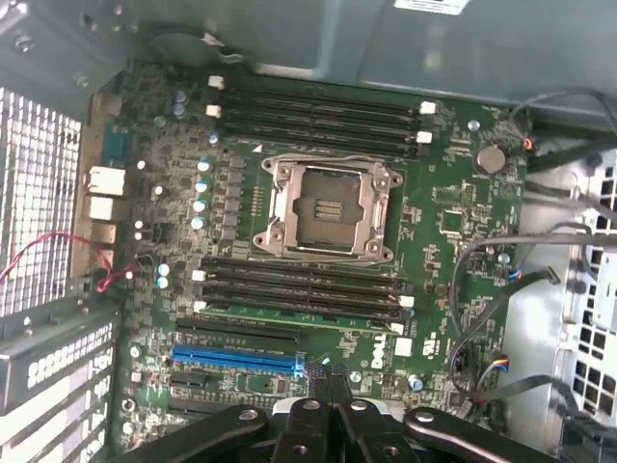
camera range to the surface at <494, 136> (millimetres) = 283
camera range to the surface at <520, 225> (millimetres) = 300
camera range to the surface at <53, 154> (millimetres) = 219
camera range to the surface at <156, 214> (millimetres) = 282
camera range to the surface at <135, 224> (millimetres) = 270
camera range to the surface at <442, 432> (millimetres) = 86
